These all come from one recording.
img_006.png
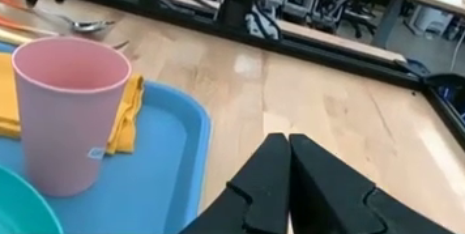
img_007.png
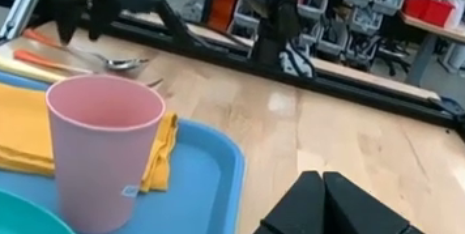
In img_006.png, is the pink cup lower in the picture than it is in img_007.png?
no
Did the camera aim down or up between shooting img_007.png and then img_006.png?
down
